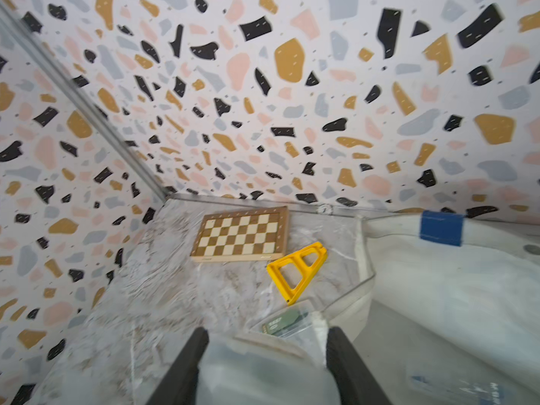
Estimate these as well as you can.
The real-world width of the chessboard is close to 5 inches.
